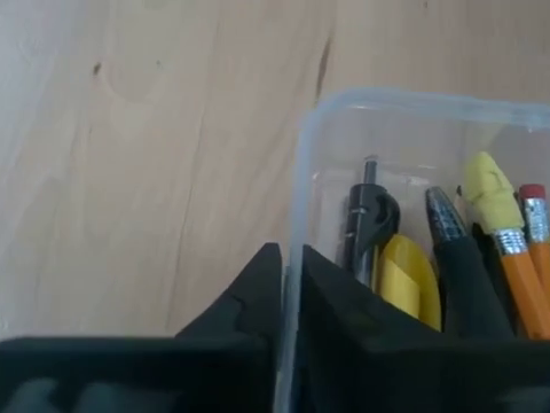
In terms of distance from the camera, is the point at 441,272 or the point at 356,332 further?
the point at 441,272

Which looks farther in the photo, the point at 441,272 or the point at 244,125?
the point at 244,125

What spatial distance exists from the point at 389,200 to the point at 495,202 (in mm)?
28

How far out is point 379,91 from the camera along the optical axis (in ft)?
0.414

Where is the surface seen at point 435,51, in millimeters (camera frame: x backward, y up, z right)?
(-133, 55, 56)

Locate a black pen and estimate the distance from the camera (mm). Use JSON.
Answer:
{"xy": [458, 264], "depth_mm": 103}

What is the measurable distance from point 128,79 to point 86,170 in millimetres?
37

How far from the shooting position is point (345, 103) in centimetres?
12.7

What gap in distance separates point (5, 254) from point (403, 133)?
0.137 m

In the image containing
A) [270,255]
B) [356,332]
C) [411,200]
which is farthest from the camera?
[411,200]

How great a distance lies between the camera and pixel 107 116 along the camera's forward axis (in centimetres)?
12.8

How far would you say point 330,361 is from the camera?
76 mm

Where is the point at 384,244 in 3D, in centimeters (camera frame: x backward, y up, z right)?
(-10.9, -1.1, 3.1)

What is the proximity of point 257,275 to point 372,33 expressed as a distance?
0.102m

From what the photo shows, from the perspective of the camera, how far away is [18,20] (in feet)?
0.451

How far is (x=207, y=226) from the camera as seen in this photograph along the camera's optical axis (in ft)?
0.385

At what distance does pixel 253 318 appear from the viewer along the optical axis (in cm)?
6.4

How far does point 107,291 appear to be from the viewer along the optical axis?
112 millimetres
